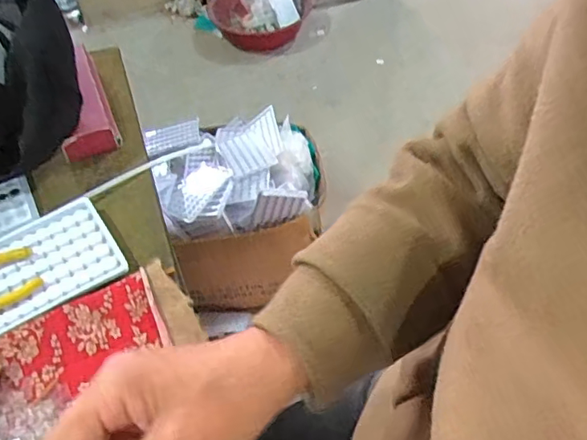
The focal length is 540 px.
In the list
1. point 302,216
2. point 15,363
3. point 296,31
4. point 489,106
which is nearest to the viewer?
point 489,106

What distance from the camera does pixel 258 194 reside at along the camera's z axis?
948mm

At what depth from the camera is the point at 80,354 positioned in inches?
14.82

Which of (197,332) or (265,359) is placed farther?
(197,332)

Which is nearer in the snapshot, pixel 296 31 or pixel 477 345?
pixel 477 345

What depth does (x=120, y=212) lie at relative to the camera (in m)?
0.482

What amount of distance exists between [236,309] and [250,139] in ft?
1.246

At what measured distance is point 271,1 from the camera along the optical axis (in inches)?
71.33

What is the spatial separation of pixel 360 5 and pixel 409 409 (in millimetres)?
1704

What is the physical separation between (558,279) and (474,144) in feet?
0.468

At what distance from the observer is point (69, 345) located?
0.379 m

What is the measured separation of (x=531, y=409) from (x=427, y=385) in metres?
0.178

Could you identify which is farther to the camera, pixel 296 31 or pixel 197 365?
pixel 296 31

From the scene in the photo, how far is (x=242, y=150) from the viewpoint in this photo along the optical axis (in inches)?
40.54

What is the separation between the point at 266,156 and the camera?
1011 millimetres

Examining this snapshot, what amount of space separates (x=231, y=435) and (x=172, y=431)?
2.8 centimetres

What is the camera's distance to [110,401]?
24.4 cm

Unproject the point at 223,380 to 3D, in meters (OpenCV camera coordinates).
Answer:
(-0.033, 0.076, 0.254)

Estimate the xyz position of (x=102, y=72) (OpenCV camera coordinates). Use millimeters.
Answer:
(-217, -167, 604)

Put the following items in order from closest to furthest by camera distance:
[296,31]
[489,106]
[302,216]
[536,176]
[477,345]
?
[536,176]
[477,345]
[489,106]
[302,216]
[296,31]

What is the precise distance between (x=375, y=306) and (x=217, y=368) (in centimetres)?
8.9

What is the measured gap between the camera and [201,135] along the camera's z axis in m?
1.144

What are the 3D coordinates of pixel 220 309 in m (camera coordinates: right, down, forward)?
(-0.160, 0.196, 1.173)
